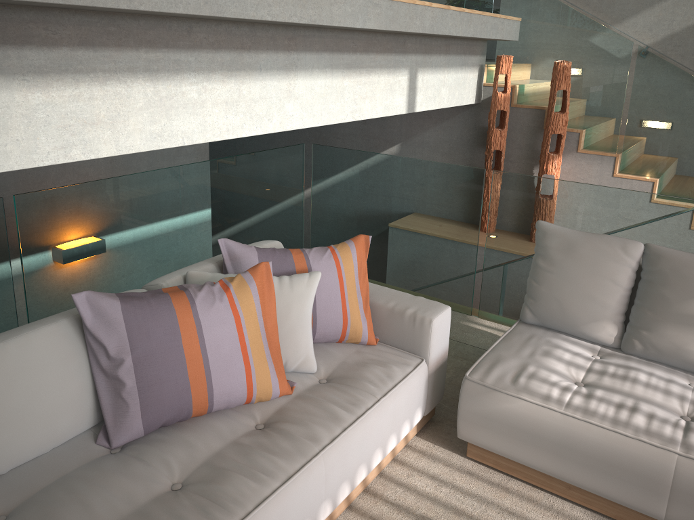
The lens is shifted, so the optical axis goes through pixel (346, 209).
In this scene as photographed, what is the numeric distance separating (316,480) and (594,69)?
4451 millimetres

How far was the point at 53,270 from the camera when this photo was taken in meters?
2.91

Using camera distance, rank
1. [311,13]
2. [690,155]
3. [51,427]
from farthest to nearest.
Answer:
[690,155] > [311,13] > [51,427]

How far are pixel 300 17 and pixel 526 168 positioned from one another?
335 centimetres

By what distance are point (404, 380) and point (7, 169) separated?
168 cm

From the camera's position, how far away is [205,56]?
9.21 feet

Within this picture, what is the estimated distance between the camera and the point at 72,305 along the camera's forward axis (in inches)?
119

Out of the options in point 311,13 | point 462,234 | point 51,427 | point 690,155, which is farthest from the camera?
point 690,155

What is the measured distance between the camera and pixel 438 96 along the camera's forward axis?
4.90 metres

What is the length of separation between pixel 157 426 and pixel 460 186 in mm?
2400

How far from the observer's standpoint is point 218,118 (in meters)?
2.94

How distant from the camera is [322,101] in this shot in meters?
3.62

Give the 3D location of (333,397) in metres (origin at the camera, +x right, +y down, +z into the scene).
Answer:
(-0.05, 0.70, 2.24)

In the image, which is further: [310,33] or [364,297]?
[310,33]

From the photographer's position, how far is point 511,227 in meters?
3.64

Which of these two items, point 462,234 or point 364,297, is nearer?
point 364,297

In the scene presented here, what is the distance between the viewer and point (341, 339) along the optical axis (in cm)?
261

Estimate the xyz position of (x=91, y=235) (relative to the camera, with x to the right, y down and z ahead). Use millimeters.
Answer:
(-1301, 130, 3045)

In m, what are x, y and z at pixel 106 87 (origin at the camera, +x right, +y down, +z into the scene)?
(-0.97, -0.49, 2.41)

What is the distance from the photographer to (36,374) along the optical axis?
1888 mm

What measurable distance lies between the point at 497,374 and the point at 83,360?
61.8 inches

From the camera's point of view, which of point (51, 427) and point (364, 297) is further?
point (364, 297)

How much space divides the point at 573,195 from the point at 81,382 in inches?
105
